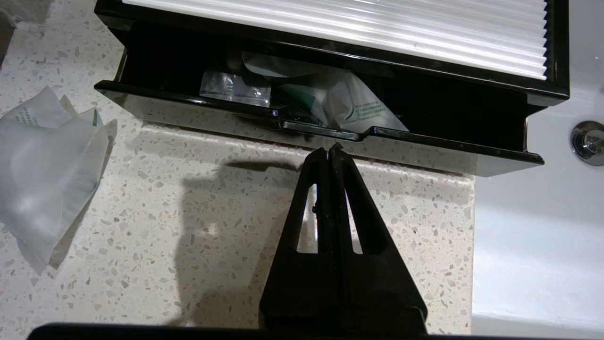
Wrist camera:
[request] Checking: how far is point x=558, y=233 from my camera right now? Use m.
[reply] 0.342 meters, roughly.
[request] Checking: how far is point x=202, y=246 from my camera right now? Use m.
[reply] 0.181 meters, roughly.
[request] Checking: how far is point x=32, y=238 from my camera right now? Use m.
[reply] 0.155 meters, roughly.
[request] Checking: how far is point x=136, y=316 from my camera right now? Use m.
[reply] 0.171 meters, roughly.
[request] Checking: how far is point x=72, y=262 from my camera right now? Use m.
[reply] 0.175 meters, roughly.
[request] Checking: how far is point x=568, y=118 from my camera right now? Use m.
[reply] 0.374 meters, roughly.
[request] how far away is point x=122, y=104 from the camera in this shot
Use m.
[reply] Depth: 0.155 meters.
